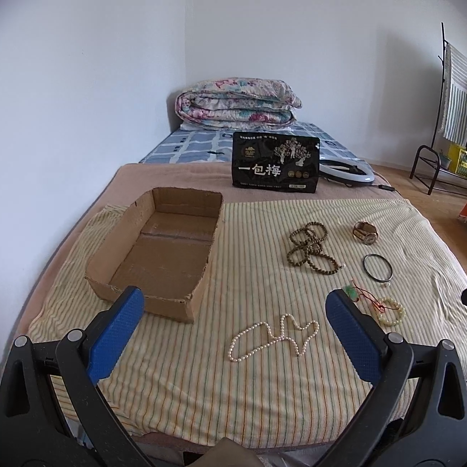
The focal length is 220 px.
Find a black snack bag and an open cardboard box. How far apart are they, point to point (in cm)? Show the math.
Black snack bag: at (275, 161), depth: about 56.1 cm
Open cardboard box: at (159, 251), depth: about 38.3 cm
Gap in the image plane: about 32.6 cm
Depth gap = 56.1 - 38.3 = 17.8 cm
Distance = sqrt(gap in the image plane^2 + depth gap^2) = sqrt(32.6^2 + 17.8^2) = 37.1 cm
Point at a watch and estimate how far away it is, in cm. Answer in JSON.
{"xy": [365, 232], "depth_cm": 43.6}
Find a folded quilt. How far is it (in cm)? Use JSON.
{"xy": [237, 104], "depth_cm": 115.1}
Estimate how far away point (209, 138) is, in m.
1.073
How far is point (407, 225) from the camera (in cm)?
45.3
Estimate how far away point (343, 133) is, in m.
1.651
